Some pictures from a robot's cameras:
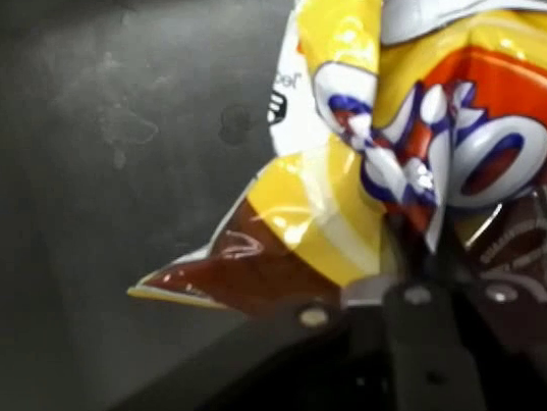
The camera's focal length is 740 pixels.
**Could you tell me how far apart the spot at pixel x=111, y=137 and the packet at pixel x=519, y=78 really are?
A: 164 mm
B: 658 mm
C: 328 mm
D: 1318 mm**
C: 328 mm

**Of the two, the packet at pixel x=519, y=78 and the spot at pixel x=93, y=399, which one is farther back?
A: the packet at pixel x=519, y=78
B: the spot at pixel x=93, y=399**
B: the spot at pixel x=93, y=399

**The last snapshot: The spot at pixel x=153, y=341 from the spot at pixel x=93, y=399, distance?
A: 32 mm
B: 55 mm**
B: 55 mm

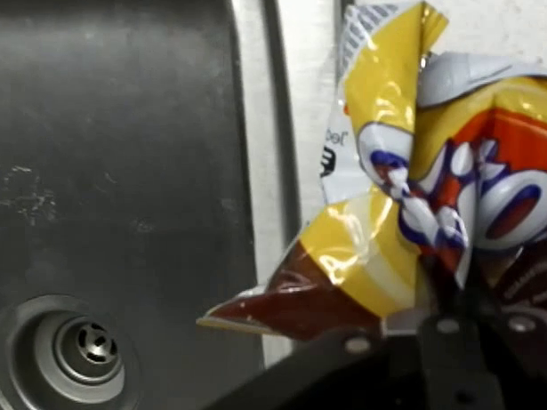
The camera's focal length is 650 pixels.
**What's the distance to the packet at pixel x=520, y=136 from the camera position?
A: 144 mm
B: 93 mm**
A: 144 mm

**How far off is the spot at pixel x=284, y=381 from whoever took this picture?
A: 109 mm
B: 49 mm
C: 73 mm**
A: 109 mm

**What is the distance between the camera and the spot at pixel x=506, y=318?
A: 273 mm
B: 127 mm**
B: 127 mm

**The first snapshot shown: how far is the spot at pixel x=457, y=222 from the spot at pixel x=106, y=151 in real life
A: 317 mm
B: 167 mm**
A: 317 mm

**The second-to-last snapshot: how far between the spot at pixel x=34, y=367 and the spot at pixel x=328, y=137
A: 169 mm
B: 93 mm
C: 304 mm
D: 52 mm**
C: 304 mm

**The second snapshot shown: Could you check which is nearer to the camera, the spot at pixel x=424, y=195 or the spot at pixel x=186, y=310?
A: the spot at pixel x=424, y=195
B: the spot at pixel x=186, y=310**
A: the spot at pixel x=424, y=195

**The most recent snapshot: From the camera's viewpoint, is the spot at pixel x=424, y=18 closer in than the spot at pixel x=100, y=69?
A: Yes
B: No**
A: Yes

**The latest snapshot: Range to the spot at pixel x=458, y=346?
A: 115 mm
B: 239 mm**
A: 115 mm

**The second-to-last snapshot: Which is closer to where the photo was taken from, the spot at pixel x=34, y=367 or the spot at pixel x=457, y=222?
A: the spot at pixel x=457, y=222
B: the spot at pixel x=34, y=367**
A: the spot at pixel x=457, y=222

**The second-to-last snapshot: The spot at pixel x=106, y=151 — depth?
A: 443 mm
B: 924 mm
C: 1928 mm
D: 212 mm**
A: 443 mm

